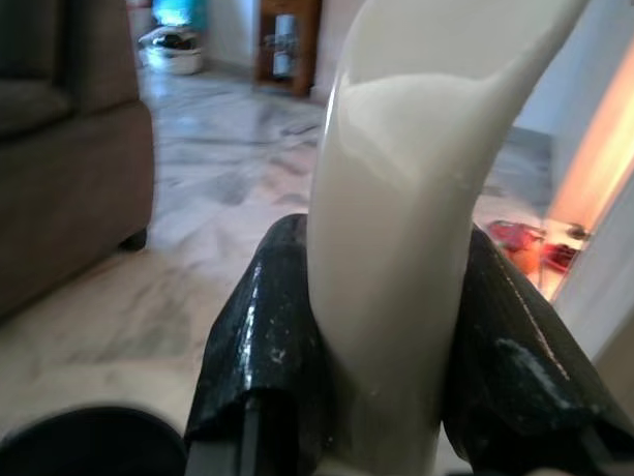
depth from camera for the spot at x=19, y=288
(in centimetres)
~89.5 centimetres.
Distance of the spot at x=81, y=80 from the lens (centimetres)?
~87.2 centimetres.
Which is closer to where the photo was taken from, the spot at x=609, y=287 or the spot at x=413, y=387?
The spot at x=413, y=387.
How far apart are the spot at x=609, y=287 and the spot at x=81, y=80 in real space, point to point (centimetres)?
~117.0 centimetres.
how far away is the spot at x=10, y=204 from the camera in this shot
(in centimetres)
~80.9 centimetres.
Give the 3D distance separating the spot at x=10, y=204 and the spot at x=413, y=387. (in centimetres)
~96.6 centimetres.
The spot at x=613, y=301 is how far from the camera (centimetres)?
~81.9 centimetres.
